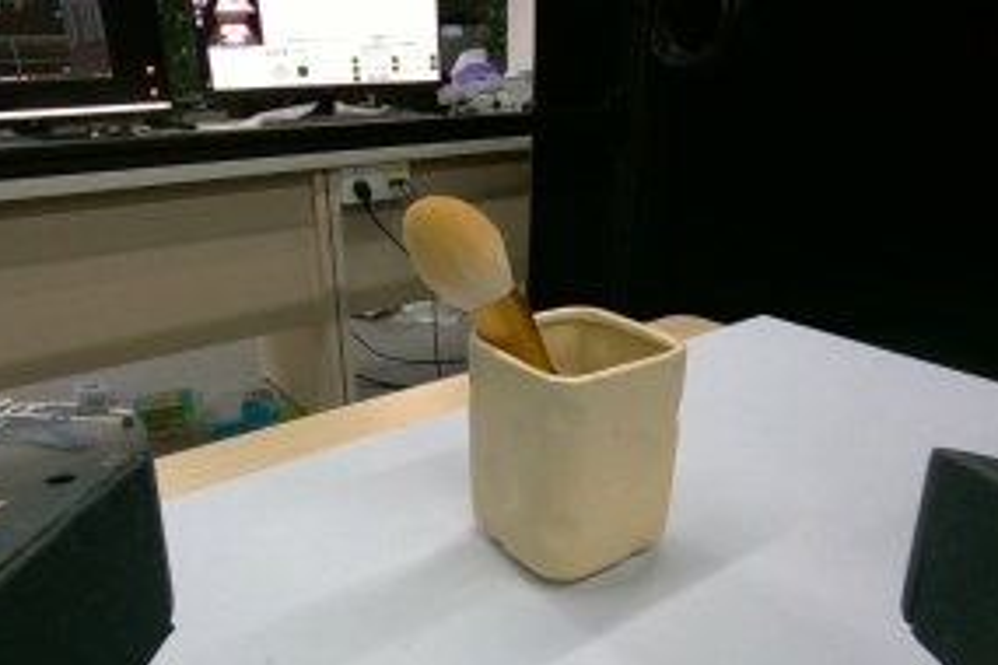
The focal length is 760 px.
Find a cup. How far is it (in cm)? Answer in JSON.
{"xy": [572, 428], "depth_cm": 31.9}
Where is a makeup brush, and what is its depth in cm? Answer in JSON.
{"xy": [453, 236], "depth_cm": 32.5}
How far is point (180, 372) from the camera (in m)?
2.292
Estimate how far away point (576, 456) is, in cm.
32.3
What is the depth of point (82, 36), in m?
1.613
